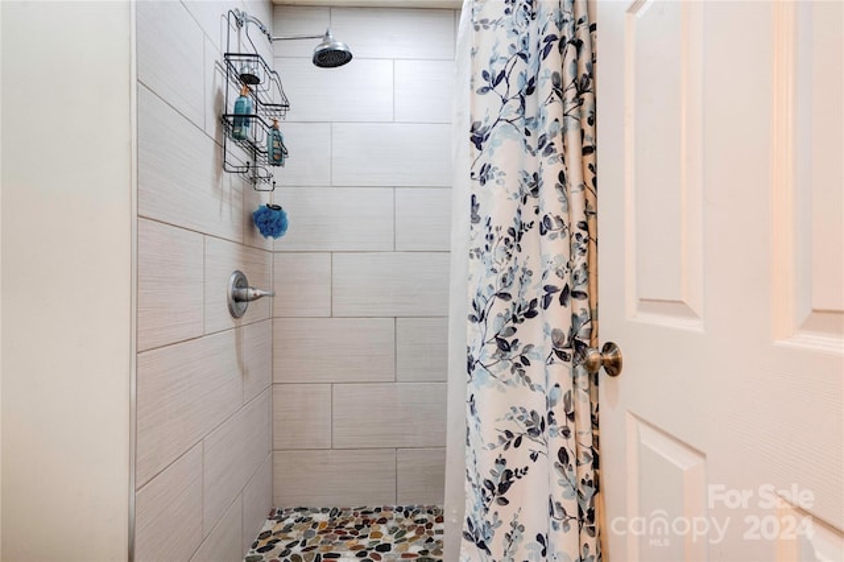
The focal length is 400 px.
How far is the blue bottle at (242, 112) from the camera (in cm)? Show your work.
Edge pixels: (245, 85), (241, 140)
Real size ~ 16.4 cm
Size in the image = sqrt((245 - 241)**2 + (140 - 85)**2) = 55 px
Distance from the camera = focal length * real size / size in the image = 400 * 16.4 / 55 = 119.3 cm
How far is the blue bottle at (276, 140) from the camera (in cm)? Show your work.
Edge pixels: (276, 120), (277, 166)
Real size ~ 16.0 cm
Size in the image = sqrt((277 - 276)**2 + (166 - 120)**2) = 46 px
Distance from the camera = focal length * real size / size in the image = 400 * 16.0 / 46 = 139.1 cm
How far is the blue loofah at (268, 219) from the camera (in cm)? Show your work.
Edge pixels: (252, 220), (288, 220)
Real size ~ 12.5 cm
Size in the image = 288 - 252 = 36 px
Distance from the camera = focal length * real size / size in the image = 400 * 12.5 / 36 = 138.9 cm
